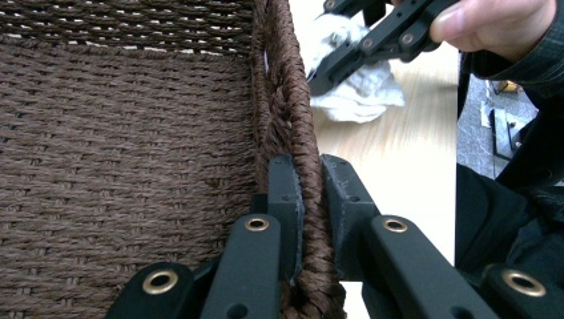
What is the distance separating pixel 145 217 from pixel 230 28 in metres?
0.183

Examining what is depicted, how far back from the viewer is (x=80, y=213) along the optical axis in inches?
7.68

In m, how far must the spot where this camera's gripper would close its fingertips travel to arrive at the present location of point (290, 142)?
0.016

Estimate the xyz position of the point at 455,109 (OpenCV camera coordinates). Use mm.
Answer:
(184, -53, 305)

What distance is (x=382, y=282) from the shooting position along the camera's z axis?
0.222 ft

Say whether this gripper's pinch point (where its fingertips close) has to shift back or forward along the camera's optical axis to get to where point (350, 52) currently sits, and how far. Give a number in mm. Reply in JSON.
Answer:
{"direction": "forward", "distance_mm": 62}

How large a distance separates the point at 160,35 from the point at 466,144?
53.14 inches

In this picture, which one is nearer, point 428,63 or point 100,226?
point 100,226

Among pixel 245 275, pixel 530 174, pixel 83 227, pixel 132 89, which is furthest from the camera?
pixel 530 174

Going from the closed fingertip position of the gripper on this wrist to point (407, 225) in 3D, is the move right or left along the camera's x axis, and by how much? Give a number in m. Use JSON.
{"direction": "right", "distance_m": 0.021}

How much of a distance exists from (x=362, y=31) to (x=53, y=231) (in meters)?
0.237

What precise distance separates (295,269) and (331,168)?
0.034 meters

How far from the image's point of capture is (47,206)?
195 mm

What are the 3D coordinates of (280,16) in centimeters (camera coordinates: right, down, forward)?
(-0.1, -8.3, 16.6)

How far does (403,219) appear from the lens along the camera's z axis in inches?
2.88

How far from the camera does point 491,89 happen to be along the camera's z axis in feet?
4.977

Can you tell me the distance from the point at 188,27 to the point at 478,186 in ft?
1.232

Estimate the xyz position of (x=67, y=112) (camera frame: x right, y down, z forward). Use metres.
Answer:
(-0.176, -0.039, 0.234)

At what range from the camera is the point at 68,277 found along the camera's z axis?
6.84 inches

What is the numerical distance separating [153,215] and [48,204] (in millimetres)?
71

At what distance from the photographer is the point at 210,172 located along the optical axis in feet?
0.730

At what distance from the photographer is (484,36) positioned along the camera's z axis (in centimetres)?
21.2

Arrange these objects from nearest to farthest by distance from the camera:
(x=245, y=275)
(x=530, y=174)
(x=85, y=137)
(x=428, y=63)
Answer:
(x=245, y=275) < (x=85, y=137) < (x=428, y=63) < (x=530, y=174)

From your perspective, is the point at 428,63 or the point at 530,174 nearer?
the point at 428,63

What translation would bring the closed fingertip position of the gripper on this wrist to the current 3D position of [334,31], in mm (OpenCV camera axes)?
(22, -86, 63)

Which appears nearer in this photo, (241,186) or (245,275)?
(245,275)

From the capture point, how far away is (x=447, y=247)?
213mm
